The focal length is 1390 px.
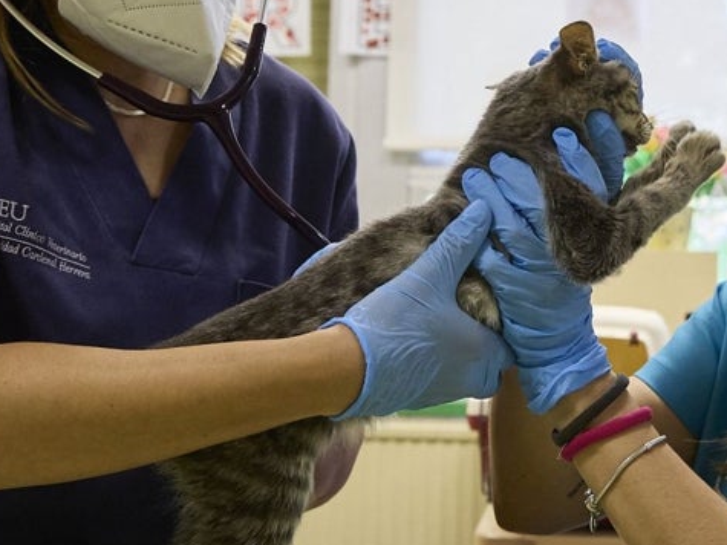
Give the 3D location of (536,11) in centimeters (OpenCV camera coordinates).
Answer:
(63, -95, 498)

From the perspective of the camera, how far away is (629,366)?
9.06 feet

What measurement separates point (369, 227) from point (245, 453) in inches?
11.2

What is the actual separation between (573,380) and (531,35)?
3.69 m

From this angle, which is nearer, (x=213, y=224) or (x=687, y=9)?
(x=213, y=224)

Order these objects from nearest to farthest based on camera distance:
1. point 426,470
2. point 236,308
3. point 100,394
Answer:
point 100,394 → point 236,308 → point 426,470

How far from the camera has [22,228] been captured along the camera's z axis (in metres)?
1.44

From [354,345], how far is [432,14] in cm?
384

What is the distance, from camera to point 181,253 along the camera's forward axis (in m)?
1.56

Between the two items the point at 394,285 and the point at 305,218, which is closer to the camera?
the point at 394,285

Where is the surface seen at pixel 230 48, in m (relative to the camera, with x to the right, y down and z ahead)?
(-0.17, -0.28, 1.74)

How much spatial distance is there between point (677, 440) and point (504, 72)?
11.1 ft

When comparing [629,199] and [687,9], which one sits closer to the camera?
[629,199]

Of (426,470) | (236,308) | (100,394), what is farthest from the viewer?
(426,470)

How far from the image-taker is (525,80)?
1729 mm

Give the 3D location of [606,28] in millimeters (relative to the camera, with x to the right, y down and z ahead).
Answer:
(878, -880, 4938)

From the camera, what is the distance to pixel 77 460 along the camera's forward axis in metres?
1.28

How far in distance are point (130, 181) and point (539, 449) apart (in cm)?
60

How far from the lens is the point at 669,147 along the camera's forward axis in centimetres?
172

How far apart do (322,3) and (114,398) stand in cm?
404

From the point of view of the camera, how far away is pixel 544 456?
1.74 m

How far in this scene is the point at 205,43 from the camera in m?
1.50

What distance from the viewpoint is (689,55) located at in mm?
4911
